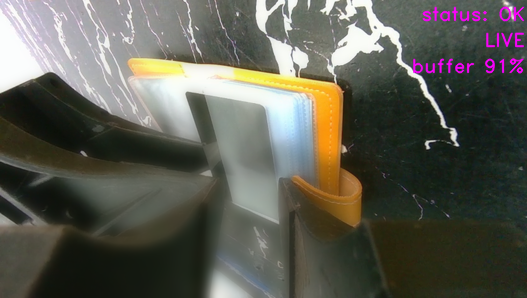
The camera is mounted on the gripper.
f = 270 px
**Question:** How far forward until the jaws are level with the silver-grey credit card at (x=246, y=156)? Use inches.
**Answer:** 0.6 in.

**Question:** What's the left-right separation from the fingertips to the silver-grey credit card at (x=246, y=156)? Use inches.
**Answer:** 0.1 in to the left.

